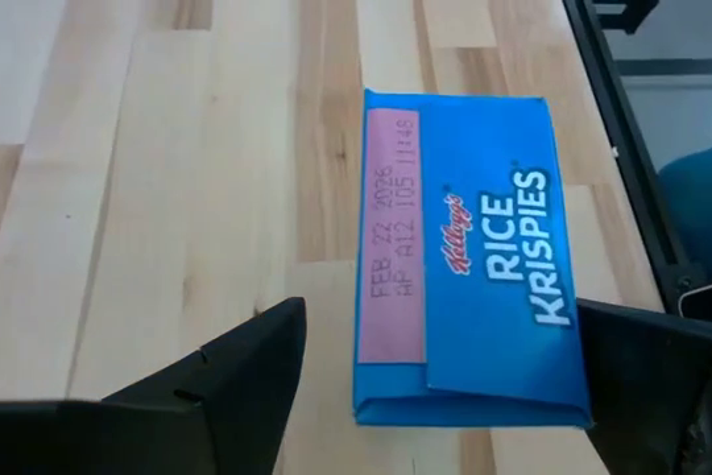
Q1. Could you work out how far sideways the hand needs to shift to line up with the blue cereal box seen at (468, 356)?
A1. 0.6 cm right.

